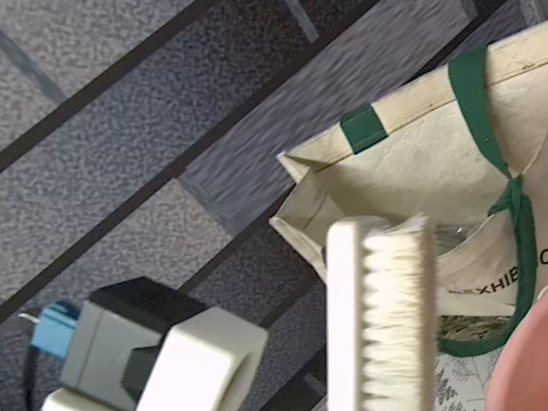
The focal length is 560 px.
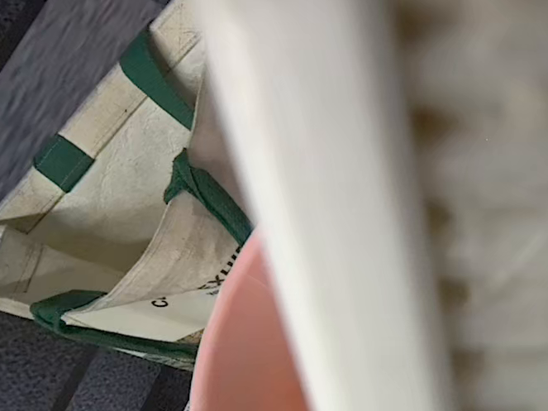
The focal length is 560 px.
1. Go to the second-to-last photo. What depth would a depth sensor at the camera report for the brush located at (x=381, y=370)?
It's 15.9 centimeters away.
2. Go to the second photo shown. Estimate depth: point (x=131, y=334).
Looks like 50.8 centimeters.
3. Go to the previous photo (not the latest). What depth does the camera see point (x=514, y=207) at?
It's about 36.7 centimeters away.
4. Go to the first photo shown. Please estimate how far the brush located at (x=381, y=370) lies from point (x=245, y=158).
Roughly 45.2 centimeters in a straight line.
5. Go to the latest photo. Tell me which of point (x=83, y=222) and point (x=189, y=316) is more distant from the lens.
point (x=83, y=222)
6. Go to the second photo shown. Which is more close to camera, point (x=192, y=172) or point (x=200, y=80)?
The nearer one is point (x=192, y=172).
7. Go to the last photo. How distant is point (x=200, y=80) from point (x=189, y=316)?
19.1 centimeters or so.
